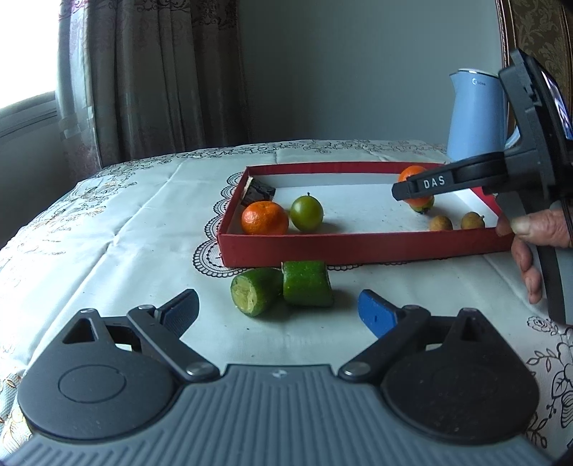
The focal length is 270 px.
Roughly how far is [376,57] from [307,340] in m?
1.24

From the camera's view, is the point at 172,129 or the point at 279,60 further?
the point at 279,60

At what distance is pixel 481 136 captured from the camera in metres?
0.44

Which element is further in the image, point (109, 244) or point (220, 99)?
point (220, 99)

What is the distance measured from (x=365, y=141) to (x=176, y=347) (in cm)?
70.0

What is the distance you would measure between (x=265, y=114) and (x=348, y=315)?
1.27 m

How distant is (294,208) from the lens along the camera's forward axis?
26.0cm

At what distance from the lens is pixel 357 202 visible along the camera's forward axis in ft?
1.06

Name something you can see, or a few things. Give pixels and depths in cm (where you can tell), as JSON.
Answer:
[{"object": "green round fruit", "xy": [306, 213], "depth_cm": 25.6}, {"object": "tangerine", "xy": [411, 172]}]

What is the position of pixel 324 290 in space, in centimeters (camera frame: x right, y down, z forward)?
(3.0, 4.1, 17.1)

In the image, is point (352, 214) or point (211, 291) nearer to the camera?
point (211, 291)

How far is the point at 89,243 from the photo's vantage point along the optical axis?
0.28m

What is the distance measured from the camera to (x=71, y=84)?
1.723 ft

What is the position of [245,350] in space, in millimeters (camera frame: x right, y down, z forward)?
(-21, 77, 154)

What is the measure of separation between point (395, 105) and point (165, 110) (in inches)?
38.04

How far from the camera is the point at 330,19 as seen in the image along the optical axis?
3.090 ft

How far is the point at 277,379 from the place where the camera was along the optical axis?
5.7cm

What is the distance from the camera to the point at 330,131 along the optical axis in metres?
1.21
